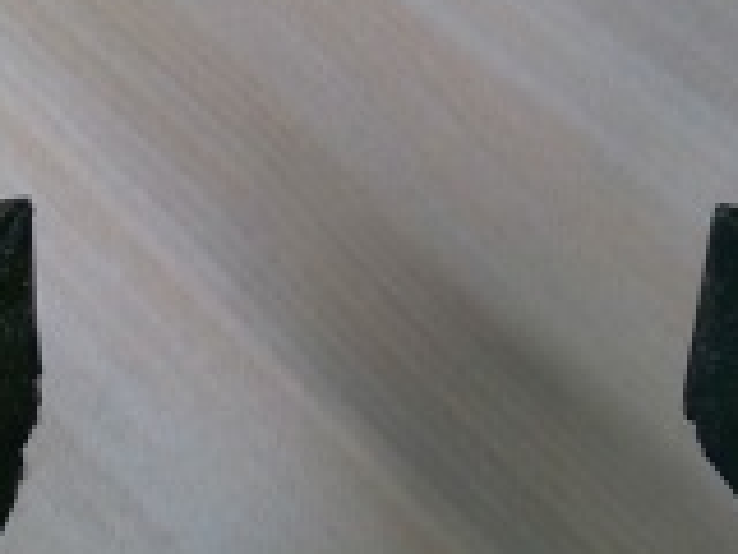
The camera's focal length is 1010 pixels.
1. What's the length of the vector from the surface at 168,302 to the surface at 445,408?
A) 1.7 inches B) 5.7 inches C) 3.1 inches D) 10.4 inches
A
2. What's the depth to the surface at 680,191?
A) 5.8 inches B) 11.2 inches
A
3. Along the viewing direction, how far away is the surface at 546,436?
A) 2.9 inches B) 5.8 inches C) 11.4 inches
B
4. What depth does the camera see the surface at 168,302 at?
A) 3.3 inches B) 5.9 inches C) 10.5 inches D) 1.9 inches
B
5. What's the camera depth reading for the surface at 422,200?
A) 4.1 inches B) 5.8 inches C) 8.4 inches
B
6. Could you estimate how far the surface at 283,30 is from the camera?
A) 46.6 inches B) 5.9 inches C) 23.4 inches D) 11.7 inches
B
